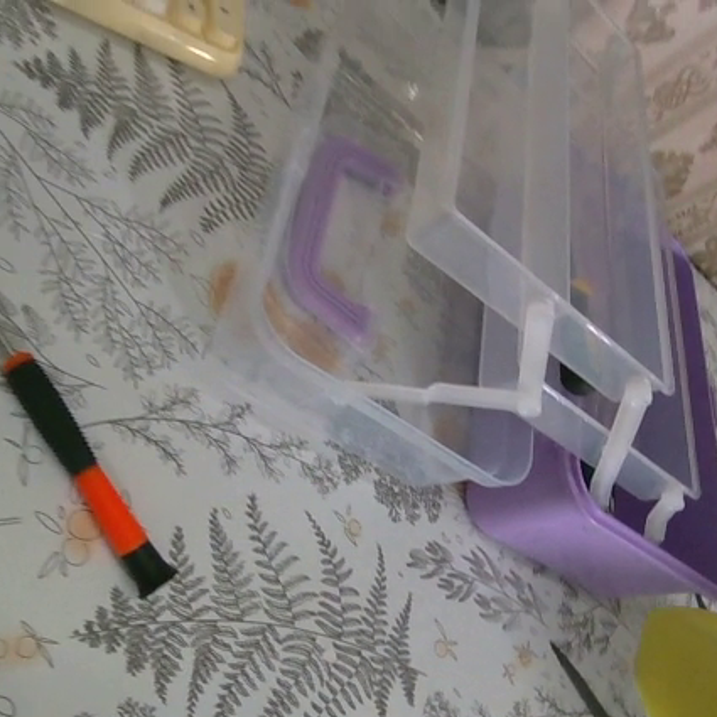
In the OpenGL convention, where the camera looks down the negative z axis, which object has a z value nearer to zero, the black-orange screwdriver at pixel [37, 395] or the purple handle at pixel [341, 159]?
The black-orange screwdriver
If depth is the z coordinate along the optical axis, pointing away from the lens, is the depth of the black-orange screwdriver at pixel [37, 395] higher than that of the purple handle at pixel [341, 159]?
No
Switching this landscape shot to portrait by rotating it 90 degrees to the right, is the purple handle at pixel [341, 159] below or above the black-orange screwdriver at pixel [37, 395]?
Below
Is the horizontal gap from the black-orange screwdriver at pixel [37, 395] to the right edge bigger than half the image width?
Yes
